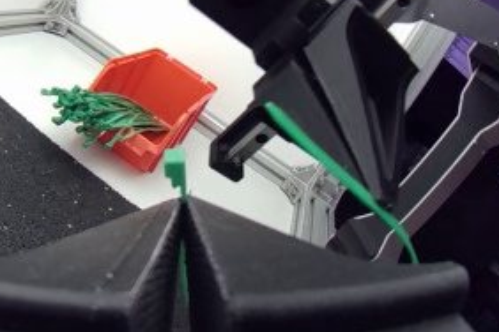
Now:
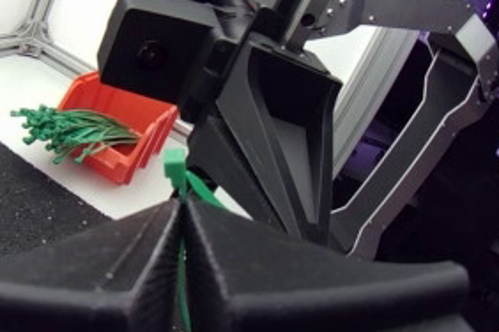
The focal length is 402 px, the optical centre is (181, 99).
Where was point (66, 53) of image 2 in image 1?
[94, 35]
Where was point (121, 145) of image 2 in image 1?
[149, 133]
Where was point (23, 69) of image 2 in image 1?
[50, 47]
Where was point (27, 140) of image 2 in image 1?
[57, 120]
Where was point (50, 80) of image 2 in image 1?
[77, 60]
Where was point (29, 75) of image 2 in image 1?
[55, 53]
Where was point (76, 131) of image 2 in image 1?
[108, 115]
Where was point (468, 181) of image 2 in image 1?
[474, 197]
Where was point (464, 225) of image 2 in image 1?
[466, 241]
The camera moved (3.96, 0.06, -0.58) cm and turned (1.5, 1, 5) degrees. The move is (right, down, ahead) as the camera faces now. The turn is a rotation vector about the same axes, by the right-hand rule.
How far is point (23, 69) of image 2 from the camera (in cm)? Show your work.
Same point in image 1: (50, 47)
Lens distortion: too large to triangulate
Estimated depth ≈ 83.9 cm
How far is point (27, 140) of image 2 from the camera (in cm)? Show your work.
Same point in image 1: (57, 120)
Lens distortion: too large to triangulate
Estimated depth ≈ 50.6 cm
